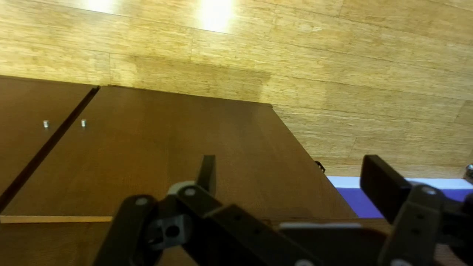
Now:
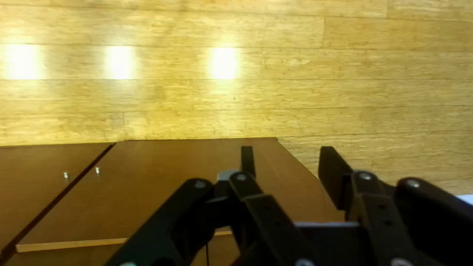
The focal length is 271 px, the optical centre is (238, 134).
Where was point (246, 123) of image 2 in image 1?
[243, 86]
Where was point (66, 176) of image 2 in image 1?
[46, 125]
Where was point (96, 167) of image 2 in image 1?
[81, 119]
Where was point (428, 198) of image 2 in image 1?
on the gripper
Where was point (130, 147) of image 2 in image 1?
[116, 95]
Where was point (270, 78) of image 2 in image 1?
[277, 40]
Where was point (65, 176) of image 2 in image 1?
[45, 126]
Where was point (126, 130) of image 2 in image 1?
[111, 73]
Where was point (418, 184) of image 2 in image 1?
on the gripper
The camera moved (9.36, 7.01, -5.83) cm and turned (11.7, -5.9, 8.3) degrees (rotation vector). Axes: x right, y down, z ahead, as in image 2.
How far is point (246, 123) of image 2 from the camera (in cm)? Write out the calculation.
Match in image 1: (243, 86)
Lens distortion: small
With the camera's turn undone = (243, 86) rotated by (-11.7, 5.9, -8.3) degrees = (268, 139)
Parallax in x = 268 - 246 = 22 px
Pixels from centre = 268 - 238 = 30 px
Depth = (focal length · move right - pixels from centre · move ahead) / parallax = (271 · 9.36 - 30 · (-5.83)) / 22 = (2536.56 - (-174.9)) / 22 = 2711.46 / 22 = 123.2 cm
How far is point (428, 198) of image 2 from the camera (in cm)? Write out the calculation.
Match in image 1: it moves with the camera, so can't triangulate
Depth ≈ 10.8 cm
